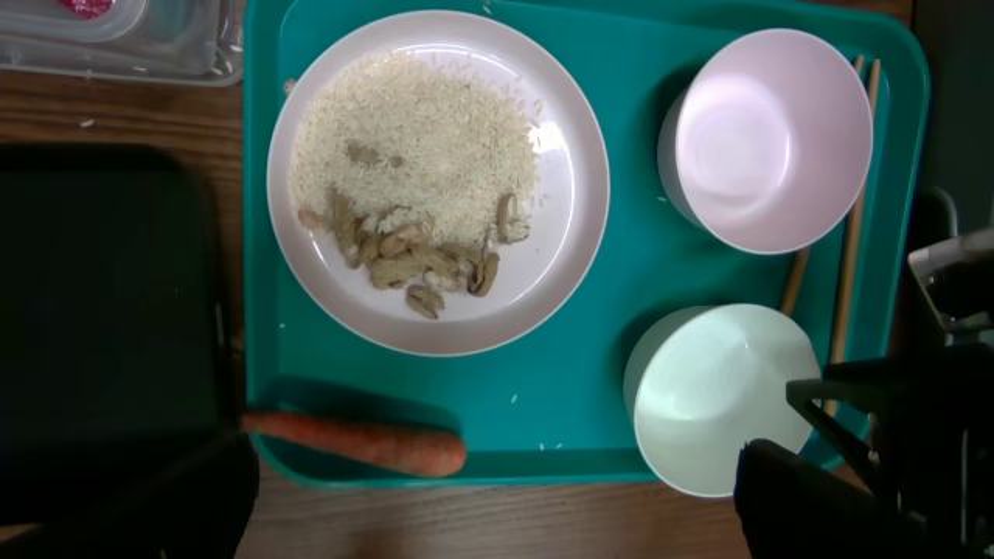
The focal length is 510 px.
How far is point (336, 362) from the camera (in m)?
0.298
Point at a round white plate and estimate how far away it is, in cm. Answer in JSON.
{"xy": [454, 39], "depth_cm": 27.1}
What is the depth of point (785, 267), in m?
0.334
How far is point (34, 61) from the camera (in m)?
0.253
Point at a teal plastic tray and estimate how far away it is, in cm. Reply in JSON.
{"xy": [632, 45], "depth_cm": 29.7}
